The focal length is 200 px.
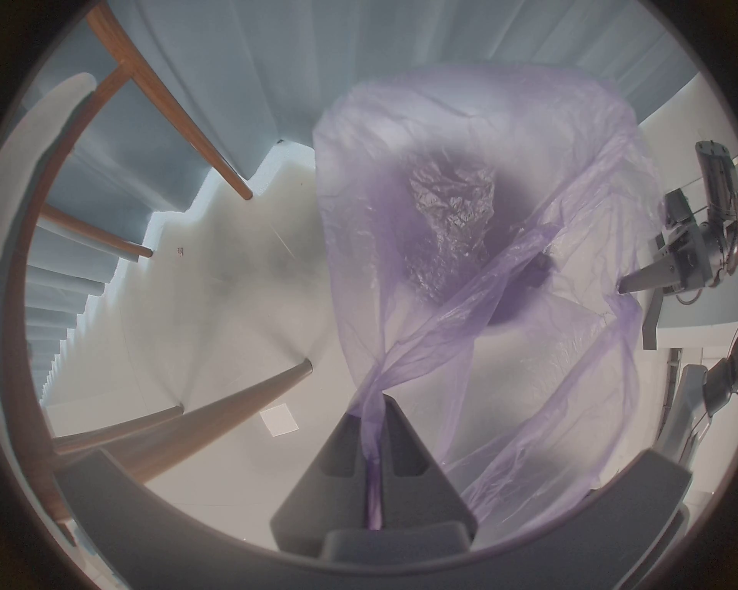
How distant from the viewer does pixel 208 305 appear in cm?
39.2

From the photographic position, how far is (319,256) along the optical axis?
427 millimetres

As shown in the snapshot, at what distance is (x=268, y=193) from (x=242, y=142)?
0.139 metres

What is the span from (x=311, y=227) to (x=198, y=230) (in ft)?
1.039

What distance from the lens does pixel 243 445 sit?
38.8cm

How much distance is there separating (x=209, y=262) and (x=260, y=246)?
0.142 metres

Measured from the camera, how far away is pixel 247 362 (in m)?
0.392

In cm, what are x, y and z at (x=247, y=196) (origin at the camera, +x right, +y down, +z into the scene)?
(-29.8, -24.3, 40.8)

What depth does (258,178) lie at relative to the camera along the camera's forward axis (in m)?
0.428

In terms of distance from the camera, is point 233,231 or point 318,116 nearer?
point 318,116

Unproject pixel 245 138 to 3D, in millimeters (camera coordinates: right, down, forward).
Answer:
(-264, -333, 309)

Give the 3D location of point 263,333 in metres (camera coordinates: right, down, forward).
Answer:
(-0.231, 0.082, 0.399)

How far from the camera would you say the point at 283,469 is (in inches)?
15.61

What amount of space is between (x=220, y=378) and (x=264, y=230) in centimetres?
36.7

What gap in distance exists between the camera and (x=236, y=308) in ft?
1.304

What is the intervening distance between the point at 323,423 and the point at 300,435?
0.071 meters

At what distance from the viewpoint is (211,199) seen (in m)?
0.415

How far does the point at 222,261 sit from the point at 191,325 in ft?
0.587

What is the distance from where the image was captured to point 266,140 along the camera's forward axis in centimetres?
36.3
